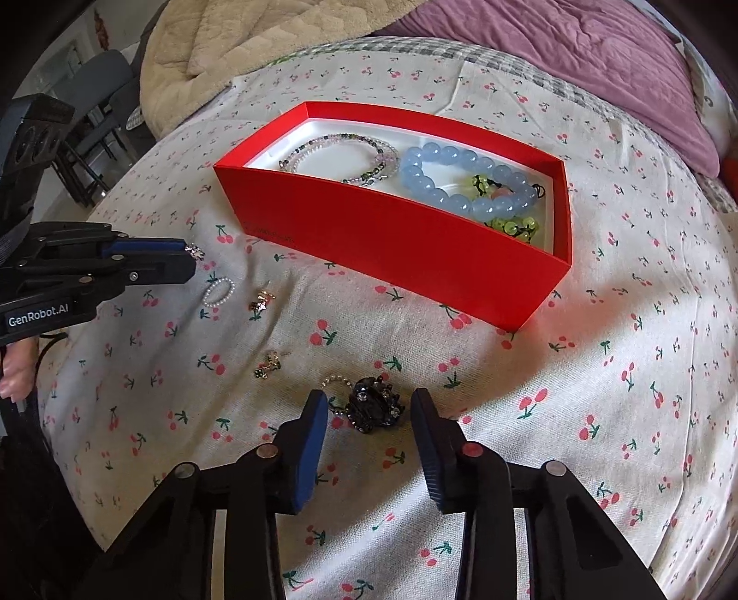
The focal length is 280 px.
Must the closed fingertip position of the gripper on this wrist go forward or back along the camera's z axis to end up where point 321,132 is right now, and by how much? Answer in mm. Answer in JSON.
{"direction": "forward", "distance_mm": 30}

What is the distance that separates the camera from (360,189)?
100 millimetres

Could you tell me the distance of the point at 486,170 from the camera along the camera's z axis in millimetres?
133

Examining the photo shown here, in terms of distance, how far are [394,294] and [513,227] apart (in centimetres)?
6.7

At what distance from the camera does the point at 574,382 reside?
0.342 ft

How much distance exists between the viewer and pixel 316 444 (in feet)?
0.295

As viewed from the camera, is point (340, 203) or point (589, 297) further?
point (589, 297)

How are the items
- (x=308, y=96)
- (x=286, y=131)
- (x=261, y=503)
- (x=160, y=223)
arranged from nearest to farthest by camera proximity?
1. (x=261, y=503)
2. (x=286, y=131)
3. (x=160, y=223)
4. (x=308, y=96)

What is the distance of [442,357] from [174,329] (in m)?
0.157

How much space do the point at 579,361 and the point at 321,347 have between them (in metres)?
0.125

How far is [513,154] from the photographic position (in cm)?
13.0

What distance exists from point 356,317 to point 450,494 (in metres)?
0.092

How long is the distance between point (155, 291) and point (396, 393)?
0.173 meters

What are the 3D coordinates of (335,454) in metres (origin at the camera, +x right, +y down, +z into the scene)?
(-0.015, 0.057, 0.115)

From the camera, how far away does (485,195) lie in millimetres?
126

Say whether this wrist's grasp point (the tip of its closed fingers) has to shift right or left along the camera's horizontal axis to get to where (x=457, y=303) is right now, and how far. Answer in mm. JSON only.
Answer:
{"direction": "right", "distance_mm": 41}

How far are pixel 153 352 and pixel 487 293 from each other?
192 millimetres

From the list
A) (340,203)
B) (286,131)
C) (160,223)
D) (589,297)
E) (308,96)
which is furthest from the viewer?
(308,96)

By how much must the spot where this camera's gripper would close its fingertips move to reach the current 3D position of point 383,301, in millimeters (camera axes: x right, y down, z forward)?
(6, -48, 10)

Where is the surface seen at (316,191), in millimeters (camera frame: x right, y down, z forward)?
(-23, -57, 111)

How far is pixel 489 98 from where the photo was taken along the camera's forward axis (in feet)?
0.731

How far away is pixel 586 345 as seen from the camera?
10.7cm

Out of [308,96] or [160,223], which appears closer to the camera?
[160,223]

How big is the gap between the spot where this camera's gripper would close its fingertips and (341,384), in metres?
0.017

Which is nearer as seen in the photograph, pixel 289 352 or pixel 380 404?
pixel 380 404

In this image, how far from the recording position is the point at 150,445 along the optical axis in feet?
0.374

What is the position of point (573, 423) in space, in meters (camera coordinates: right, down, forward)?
(0.099, 0.048, 0.107)
